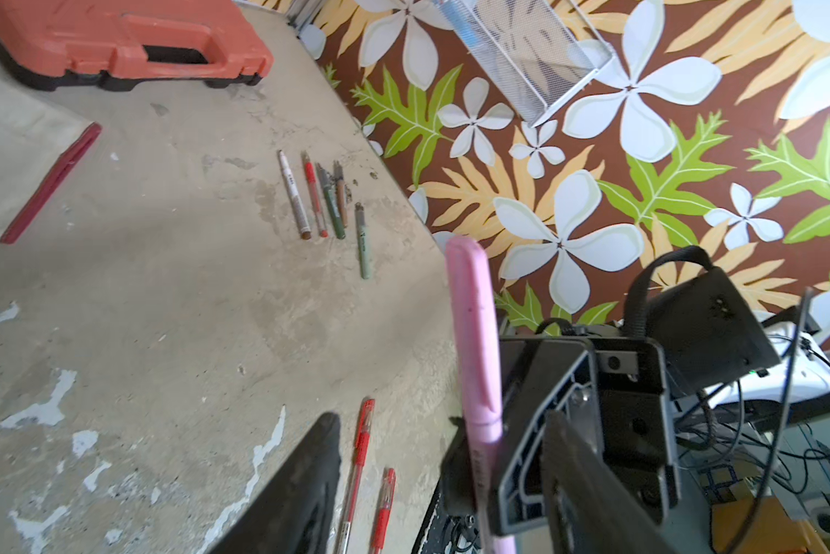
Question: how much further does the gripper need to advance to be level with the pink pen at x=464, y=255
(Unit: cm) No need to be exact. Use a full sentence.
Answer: In the pointing direction, the distance still to close between the jaws and the pink pen at x=464, y=255 is 4 centimeters.

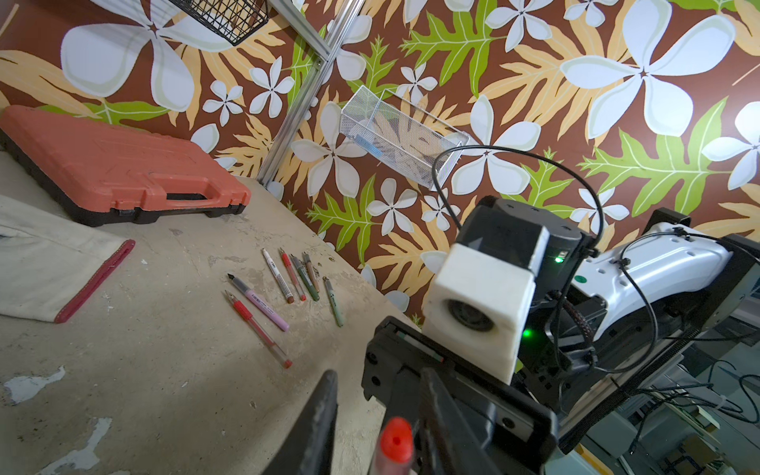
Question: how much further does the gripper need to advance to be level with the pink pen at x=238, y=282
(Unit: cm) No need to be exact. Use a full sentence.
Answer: In the pointing direction, the distance still to close between the jaws and the pink pen at x=238, y=282 is 27 centimeters.

